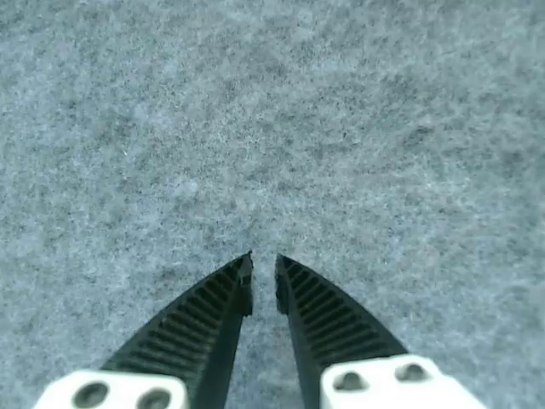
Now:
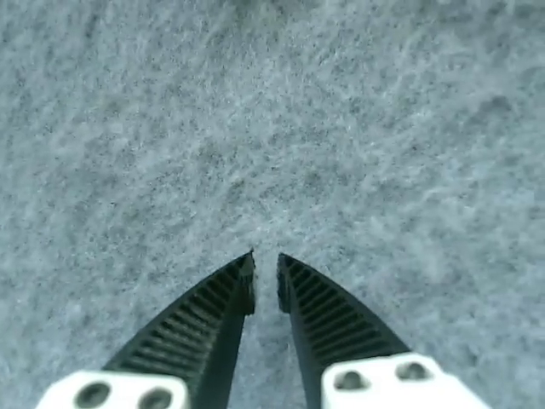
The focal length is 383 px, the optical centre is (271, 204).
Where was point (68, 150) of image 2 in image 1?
[240, 18]
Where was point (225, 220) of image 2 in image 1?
[390, 161]
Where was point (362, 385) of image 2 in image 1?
on the gripper
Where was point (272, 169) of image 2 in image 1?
[470, 129]
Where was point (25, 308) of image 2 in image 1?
[131, 163]
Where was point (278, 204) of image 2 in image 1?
[459, 168]
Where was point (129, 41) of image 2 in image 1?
out of view
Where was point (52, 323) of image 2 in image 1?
[155, 190]
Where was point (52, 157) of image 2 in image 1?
[219, 18]
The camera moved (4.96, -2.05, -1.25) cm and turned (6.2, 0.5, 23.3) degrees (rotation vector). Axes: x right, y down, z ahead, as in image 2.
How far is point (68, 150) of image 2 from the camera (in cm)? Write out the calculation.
Match in image 1: (240, 18)
Lens distortion: small
Corrected for the turn = (240, 18) rotated by (-6.2, -0.5, -23.3) degrees = (178, 92)
Parallax in x = 178 - 68 = 110 px
Pixels from centre = 178 - 271 = -93 px
Depth = (focal length · move right - pixels from centre · move ahead) / parallax = (383 · 4.96 - (-93) · (-1.25)) / 110 = (1899.68 - 116.25) / 110 = 1783.43 / 110 = 16.2 cm
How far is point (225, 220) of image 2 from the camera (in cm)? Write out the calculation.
Match in image 1: (390, 161)
Lens distortion: small
Corrected for the turn = (390, 161) rotated by (-6.2, -0.5, -23.3) degrees = (367, 159)
Parallax in x = 367 - 225 = 142 px
Pixels from centre = 367 - 271 = 96 px
Depth = (focal length · move right - pixels from centre · move ahead) / parallax = (383 · 4.96 - 96 · (-1.25)) / 142 = (1899.68 - (-120)) / 142 = 2019.68 / 142 = 14.2 cm
